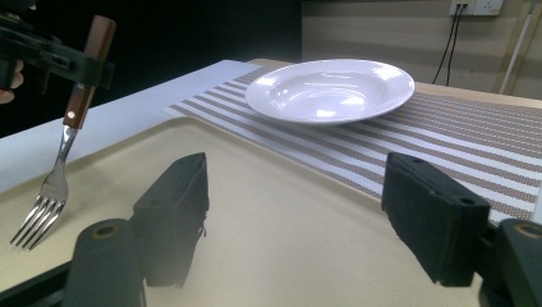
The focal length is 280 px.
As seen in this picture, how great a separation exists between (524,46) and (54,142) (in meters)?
1.56

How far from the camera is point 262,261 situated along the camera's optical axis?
190 millimetres

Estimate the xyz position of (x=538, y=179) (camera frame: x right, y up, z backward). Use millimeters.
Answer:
(218, -22, -224)

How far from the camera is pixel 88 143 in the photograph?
37.6 cm

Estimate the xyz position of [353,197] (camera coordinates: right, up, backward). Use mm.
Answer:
(66, -35, -222)

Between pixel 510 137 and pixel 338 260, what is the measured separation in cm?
23.4

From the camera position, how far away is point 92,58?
0.22 m

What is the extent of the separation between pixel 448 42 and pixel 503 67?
0.24 metres

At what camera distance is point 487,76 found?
121.8 centimetres

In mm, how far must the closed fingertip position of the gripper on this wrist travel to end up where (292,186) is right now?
140

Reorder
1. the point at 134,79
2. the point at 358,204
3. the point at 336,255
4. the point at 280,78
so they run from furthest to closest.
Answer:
the point at 134,79, the point at 280,78, the point at 358,204, the point at 336,255

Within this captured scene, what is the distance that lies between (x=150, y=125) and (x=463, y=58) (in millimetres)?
1396

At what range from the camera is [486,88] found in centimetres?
124.1

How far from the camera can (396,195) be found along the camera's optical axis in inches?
3.49

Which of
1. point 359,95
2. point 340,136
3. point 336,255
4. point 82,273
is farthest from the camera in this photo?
point 359,95

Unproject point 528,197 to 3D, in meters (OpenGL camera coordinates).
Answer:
(0.196, -0.034, -0.210)

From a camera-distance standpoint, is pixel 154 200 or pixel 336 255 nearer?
pixel 154 200

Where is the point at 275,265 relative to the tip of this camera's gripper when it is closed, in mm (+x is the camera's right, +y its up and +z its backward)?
(-6, -69, -74)

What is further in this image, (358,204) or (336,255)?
(358,204)

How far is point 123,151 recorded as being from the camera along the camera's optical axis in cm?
34.0

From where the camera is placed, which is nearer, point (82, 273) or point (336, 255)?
point (82, 273)

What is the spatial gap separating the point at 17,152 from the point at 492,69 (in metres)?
1.59

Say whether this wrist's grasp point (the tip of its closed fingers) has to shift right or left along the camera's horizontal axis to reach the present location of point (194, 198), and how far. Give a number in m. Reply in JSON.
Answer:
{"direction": "left", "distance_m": 0.031}

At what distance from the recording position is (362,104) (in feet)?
1.17

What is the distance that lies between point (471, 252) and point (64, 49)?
28.3 cm

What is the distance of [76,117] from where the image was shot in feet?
0.78

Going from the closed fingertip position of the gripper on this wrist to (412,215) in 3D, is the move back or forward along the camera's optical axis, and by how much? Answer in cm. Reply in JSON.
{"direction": "back", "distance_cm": 3.1}
